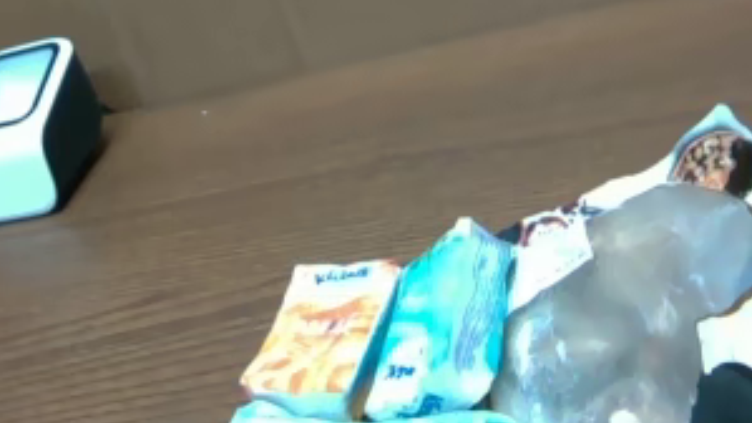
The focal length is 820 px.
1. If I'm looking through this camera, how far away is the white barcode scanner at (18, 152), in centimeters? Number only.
55
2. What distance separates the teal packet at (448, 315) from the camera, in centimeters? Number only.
30
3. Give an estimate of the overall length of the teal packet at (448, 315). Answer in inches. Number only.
3
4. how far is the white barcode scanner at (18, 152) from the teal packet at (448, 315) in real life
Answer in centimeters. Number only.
35
